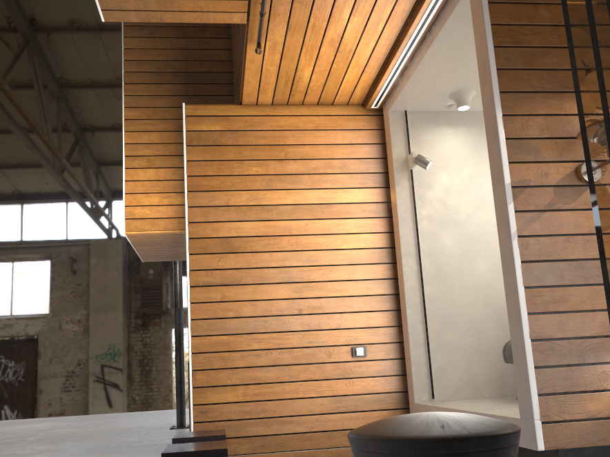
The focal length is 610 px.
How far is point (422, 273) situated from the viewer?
16.5 feet

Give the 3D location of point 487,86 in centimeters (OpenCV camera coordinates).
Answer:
(101, -78, 343)

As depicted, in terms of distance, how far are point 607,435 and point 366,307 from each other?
7.63 ft

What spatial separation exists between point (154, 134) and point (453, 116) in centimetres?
303

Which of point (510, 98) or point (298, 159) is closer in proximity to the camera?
point (510, 98)

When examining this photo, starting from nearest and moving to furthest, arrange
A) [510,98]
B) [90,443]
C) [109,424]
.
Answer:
1. [510,98]
2. [90,443]
3. [109,424]

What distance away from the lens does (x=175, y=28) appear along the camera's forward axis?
22.0ft

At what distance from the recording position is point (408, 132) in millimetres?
5286

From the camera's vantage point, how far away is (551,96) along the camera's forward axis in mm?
3407

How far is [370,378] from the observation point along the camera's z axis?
495 cm

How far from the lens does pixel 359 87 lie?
5.16m

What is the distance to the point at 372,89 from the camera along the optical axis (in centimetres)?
519

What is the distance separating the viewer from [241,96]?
5.24 meters

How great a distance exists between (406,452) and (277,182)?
4.45 meters

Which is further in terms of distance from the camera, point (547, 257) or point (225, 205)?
point (225, 205)

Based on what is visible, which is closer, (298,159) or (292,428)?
(292,428)

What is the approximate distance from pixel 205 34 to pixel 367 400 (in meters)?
4.27

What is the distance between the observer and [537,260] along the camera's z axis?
3.18m

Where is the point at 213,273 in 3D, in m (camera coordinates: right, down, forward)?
(-0.75, 0.37, 4.97)

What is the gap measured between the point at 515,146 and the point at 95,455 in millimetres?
5343

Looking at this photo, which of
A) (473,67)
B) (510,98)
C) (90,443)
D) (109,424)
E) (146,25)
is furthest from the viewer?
(109,424)

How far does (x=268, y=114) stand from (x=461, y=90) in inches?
64.1

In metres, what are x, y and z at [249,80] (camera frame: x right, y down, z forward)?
(-0.44, -1.18, 4.92)
